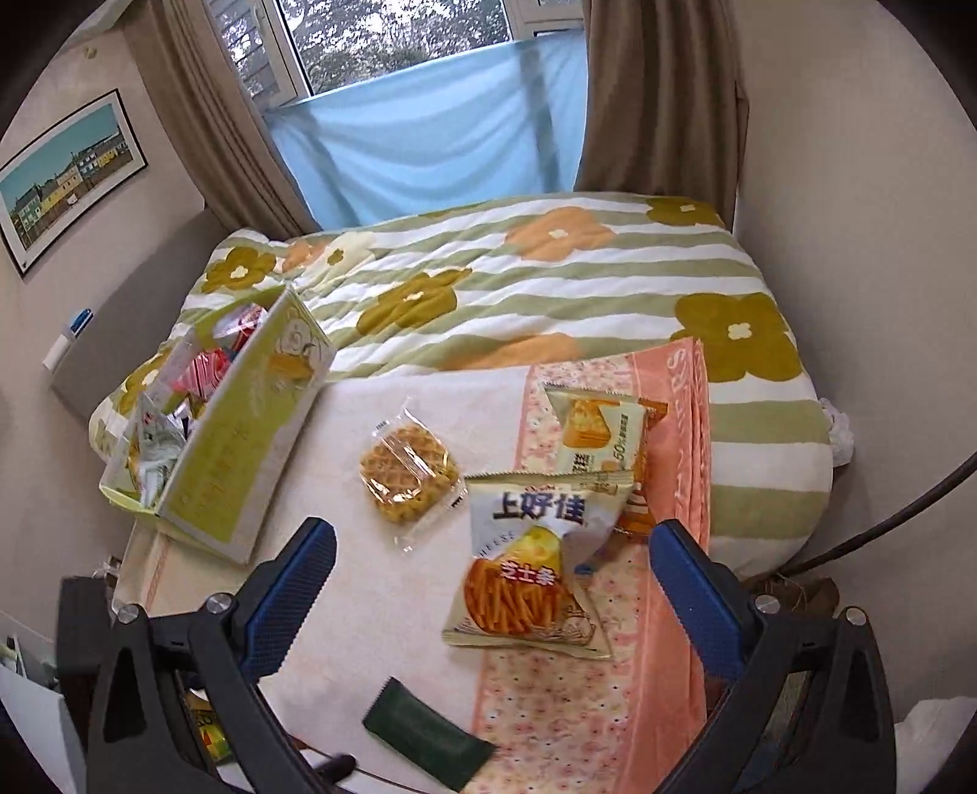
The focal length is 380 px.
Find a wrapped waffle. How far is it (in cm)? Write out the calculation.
Location: (409, 473)
Edge pixels: (375, 504), (440, 442)
Size in the image = sqrt((440 - 375)^2 + (504 - 442)^2) = 90 px
True size: about 8.1 cm
Distance = focal length * true size / size in the image = 380 * 8.1 / 90 = 34.2 cm
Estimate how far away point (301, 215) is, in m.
1.380
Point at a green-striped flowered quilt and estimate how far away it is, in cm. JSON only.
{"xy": [549, 275], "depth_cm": 81.2}
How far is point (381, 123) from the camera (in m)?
1.130
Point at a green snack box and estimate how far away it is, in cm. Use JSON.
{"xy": [235, 445], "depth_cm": 30.0}
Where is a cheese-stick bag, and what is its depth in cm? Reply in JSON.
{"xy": [531, 575], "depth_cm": 21.0}
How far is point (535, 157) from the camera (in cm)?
121.3
